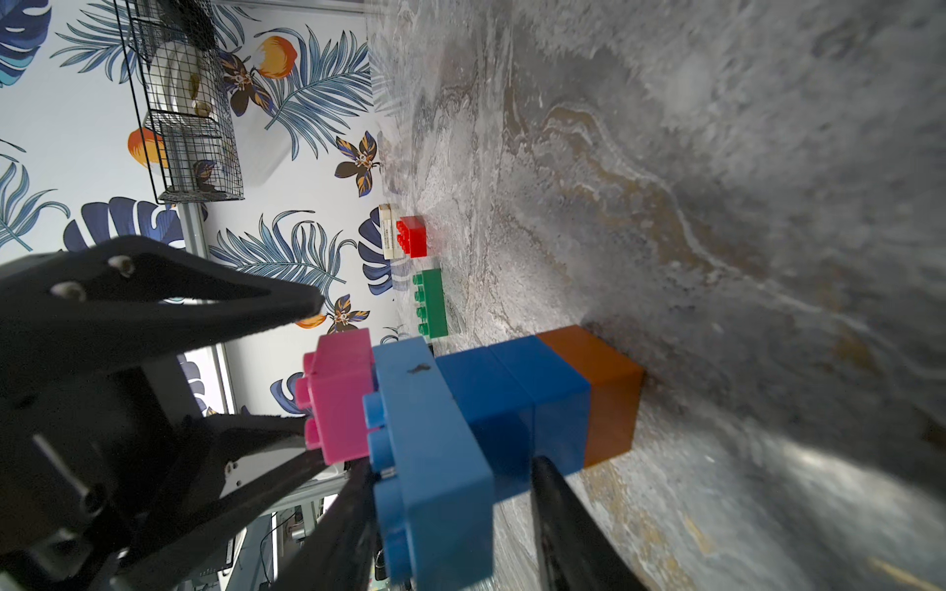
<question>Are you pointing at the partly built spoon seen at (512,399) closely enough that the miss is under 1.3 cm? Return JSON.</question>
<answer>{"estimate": false}</answer>
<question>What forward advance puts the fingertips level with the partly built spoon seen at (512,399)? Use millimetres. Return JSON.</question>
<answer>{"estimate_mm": 6}</answer>
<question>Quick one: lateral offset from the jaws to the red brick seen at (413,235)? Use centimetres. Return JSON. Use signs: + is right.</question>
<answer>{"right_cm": -5.3}</answer>
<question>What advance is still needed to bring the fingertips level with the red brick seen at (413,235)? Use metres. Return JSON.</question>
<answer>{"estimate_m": 0.285}</answer>
